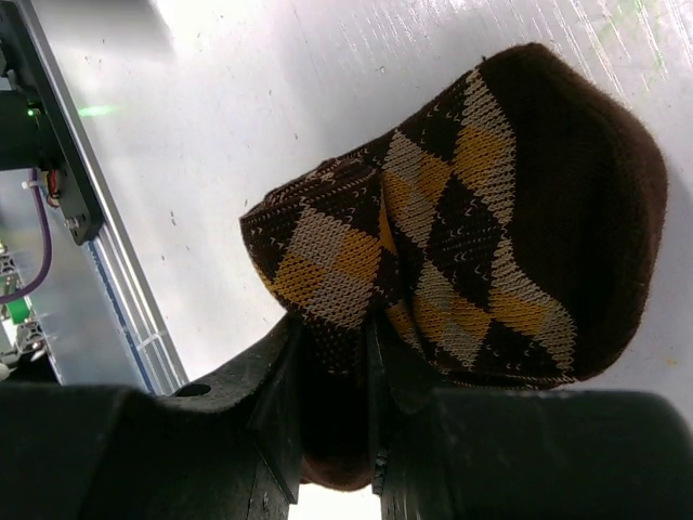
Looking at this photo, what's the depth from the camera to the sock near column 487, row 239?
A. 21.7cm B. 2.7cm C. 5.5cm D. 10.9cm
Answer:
D.
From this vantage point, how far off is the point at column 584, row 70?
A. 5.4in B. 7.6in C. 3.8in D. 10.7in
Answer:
C.
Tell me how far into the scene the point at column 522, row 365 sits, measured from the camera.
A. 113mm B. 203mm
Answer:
A.
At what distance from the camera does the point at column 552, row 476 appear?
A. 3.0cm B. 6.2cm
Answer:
A.
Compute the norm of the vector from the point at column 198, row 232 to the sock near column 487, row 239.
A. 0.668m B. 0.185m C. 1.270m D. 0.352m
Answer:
B.
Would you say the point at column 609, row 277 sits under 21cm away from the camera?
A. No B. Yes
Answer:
B.
